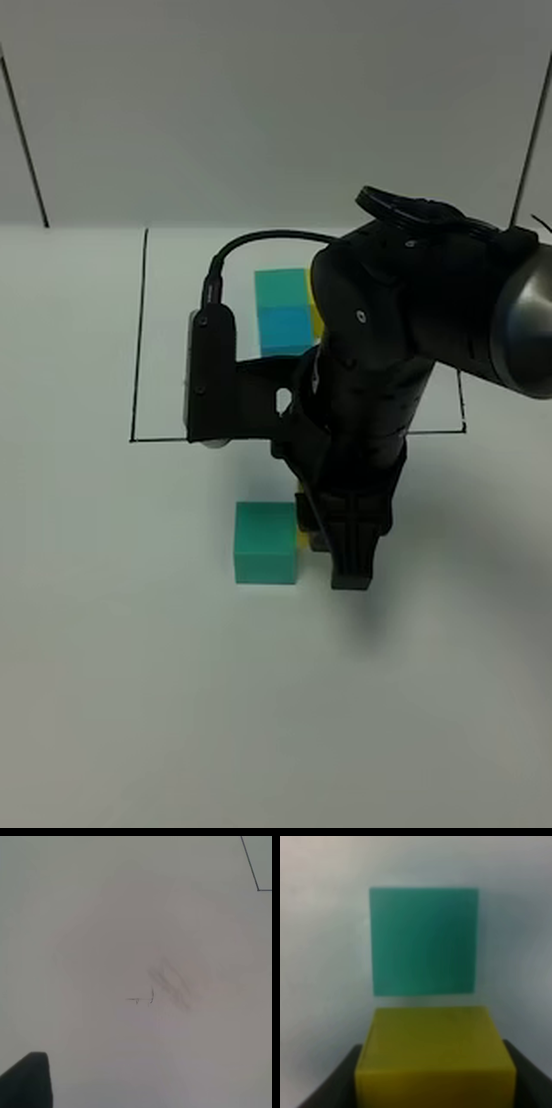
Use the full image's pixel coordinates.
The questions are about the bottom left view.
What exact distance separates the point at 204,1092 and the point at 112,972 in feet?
0.515

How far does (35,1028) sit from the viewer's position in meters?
0.360

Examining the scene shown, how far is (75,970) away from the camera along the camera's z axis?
1.306ft

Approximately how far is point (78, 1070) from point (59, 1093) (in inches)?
1.00

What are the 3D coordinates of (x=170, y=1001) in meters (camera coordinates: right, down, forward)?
(0.036, 0.031, 0.373)

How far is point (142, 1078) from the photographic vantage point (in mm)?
329

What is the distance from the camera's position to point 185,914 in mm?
443

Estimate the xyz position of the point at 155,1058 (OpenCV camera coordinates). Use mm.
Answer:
(19, 82, 340)

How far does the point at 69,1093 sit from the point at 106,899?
0.241m

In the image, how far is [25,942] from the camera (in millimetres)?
421

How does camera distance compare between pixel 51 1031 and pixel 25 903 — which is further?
pixel 25 903

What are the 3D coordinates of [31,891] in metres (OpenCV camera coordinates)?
(-0.133, -0.103, 0.468)

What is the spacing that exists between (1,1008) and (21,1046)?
5.0 centimetres

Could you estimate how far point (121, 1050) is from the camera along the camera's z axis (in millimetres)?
345

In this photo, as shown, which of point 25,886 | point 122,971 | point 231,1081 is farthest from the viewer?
point 25,886

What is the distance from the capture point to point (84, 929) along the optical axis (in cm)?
43.1

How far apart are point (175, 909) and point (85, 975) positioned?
14.2 cm

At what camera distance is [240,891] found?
464 mm

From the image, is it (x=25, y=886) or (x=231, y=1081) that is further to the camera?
(x=25, y=886)

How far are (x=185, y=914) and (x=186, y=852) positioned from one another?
0.119 metres

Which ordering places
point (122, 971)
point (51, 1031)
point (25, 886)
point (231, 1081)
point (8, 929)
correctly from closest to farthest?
1. point (231, 1081)
2. point (51, 1031)
3. point (122, 971)
4. point (8, 929)
5. point (25, 886)

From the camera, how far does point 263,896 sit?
458 millimetres

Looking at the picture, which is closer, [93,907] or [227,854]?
[93,907]
